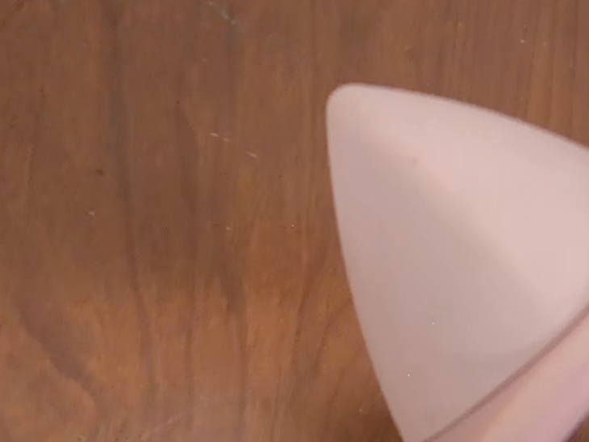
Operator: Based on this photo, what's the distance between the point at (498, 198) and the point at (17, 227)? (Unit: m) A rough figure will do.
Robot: About 0.16 m
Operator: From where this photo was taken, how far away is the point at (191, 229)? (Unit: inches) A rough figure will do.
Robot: About 7 in
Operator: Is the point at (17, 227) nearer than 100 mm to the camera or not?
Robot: No
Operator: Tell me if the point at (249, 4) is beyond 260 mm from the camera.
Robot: No
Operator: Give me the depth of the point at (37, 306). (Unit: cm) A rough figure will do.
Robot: About 18 cm
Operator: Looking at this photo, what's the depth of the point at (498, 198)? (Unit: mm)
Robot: About 66 mm
